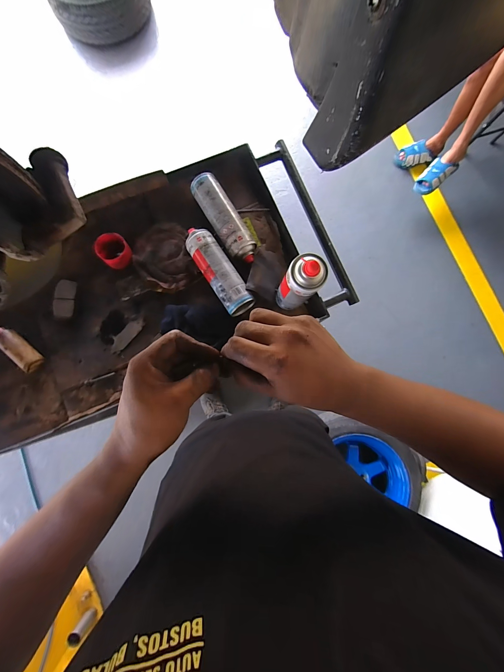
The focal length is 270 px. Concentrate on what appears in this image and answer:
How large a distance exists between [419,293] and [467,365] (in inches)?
17.92

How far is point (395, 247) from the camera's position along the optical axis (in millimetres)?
1431

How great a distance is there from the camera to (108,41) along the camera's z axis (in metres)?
1.457

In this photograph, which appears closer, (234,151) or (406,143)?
(234,151)

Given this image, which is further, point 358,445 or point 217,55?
point 217,55

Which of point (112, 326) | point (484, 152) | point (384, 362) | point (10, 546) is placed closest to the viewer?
point (10, 546)

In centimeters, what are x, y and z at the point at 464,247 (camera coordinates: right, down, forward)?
(114.5, -48.0, 145.5)

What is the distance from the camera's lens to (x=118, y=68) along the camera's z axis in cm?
152.3

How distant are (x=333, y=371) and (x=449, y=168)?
64.14 inches

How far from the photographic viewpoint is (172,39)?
5.345 feet

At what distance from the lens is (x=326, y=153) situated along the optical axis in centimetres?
19.7

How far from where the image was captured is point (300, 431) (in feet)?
1.337

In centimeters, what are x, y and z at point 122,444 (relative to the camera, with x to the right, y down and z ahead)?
(-11.6, 9.7, 24.1)

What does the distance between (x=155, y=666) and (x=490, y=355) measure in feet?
5.881

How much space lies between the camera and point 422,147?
56.72 inches

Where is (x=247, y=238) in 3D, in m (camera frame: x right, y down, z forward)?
(-0.010, -0.211, 0.584)

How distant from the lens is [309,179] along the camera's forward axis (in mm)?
1375

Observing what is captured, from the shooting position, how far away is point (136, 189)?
610 mm

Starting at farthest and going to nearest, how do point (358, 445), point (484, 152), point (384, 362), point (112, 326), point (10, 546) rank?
point (484, 152)
point (384, 362)
point (358, 445)
point (112, 326)
point (10, 546)

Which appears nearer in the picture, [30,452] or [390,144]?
[30,452]

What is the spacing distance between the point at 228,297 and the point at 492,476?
1.525 ft

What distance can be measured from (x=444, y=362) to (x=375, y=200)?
0.919m

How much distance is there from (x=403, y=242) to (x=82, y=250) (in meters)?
1.478
